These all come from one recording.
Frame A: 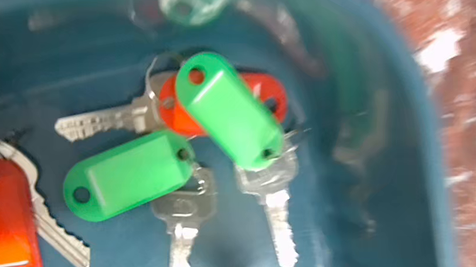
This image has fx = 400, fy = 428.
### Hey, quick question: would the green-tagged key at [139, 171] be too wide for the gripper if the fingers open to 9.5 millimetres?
Yes.

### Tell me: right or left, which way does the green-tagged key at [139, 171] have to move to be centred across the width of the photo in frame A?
Right.

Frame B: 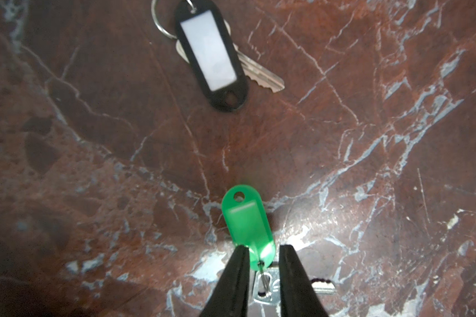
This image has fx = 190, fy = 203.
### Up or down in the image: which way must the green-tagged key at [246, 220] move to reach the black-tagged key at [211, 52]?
Up.

